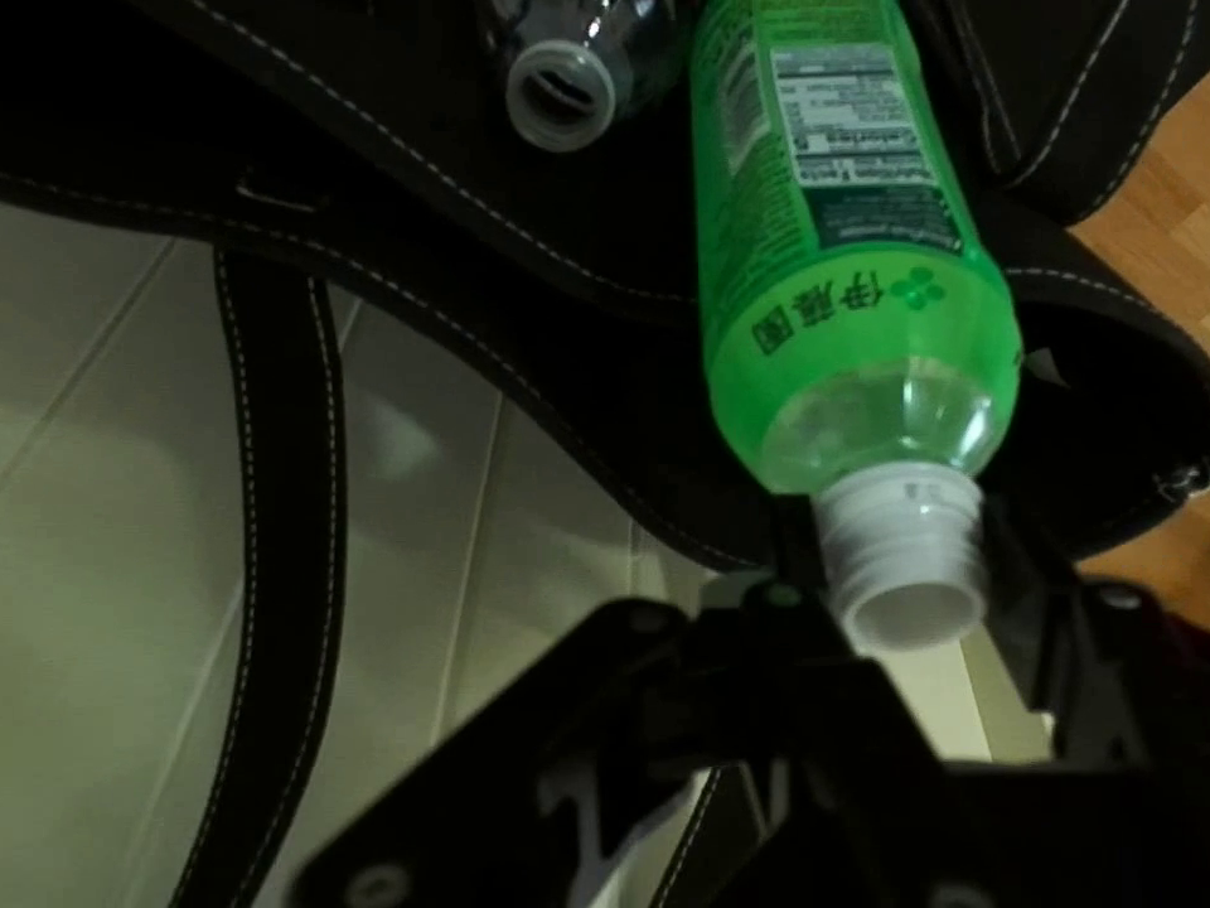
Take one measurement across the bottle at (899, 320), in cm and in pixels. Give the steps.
Physical span ≈ 6.0 cm
Endpoints: (702, 329), (1014, 316)
Span in the image = √((1014 - 702)² + (329 - 316)²) = 312 px
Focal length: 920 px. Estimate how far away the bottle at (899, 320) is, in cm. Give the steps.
Depth = focal length × physical span / span in the image = 920 × 6.0 / 312 = 17.7 cm
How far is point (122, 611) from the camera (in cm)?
31.2
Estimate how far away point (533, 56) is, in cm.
24.5
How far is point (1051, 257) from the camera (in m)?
0.264
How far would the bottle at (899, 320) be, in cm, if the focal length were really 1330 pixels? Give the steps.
Depth = focal length × physical span / span in the image = 1330 × 6.0 / 312 = 25.6 cm
